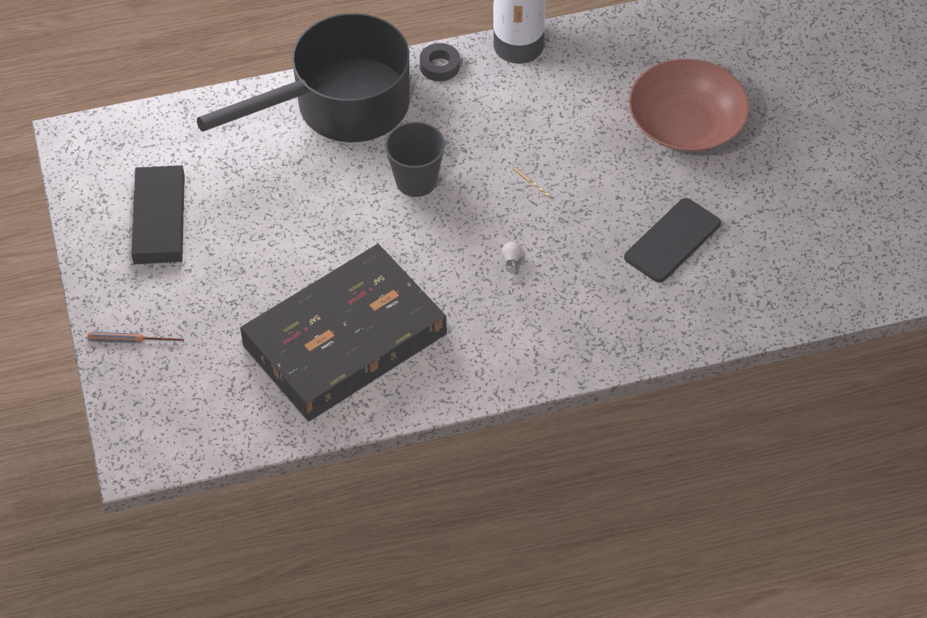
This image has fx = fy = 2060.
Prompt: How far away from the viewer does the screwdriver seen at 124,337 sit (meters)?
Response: Approximately 2.79 m.

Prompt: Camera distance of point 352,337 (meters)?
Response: Approximately 2.74 m.

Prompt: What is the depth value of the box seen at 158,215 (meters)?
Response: Approximately 2.89 m.

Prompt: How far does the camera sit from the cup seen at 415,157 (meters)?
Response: Approximately 2.96 m.

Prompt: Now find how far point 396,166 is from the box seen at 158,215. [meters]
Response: Approximately 0.34 m.

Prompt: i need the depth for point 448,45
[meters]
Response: Approximately 3.08 m.

